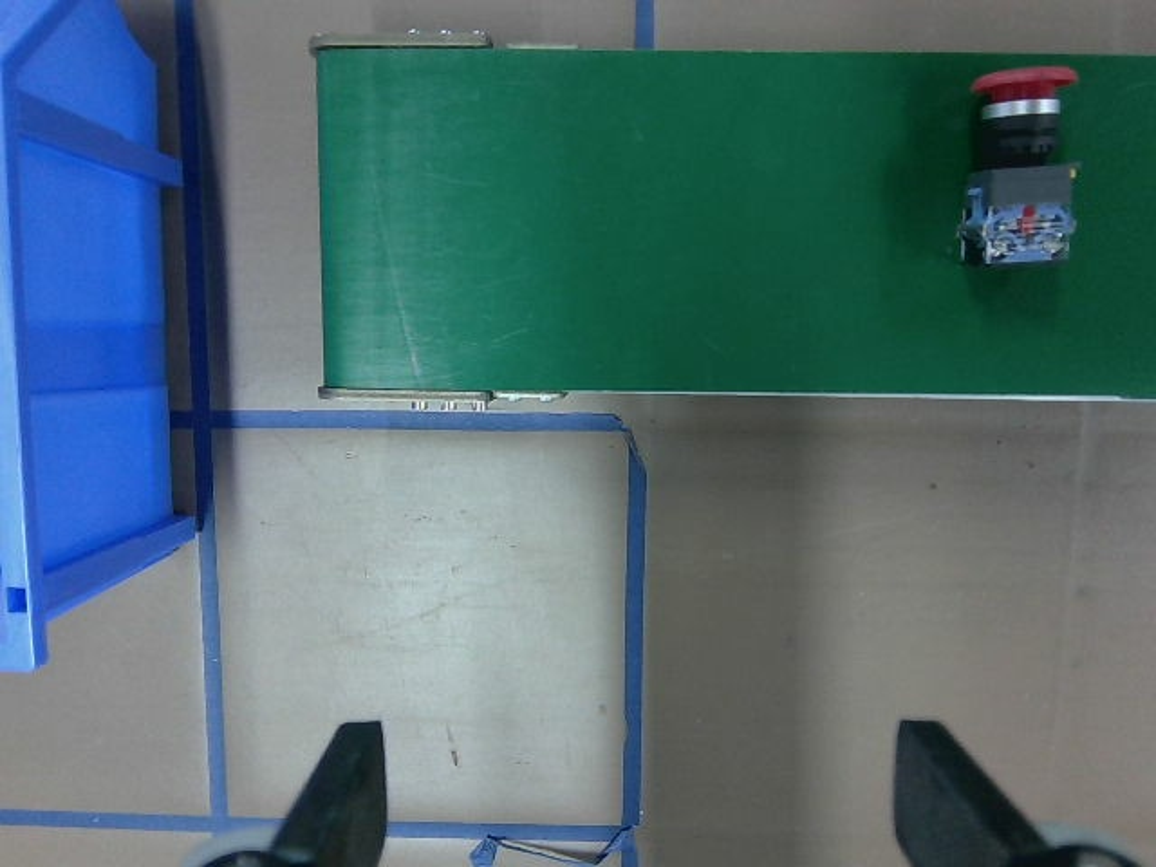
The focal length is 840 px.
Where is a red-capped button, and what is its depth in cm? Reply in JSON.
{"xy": [1034, 82], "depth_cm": 34.5}
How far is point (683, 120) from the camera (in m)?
0.370
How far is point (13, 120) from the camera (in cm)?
31.5
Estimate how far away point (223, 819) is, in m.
0.490
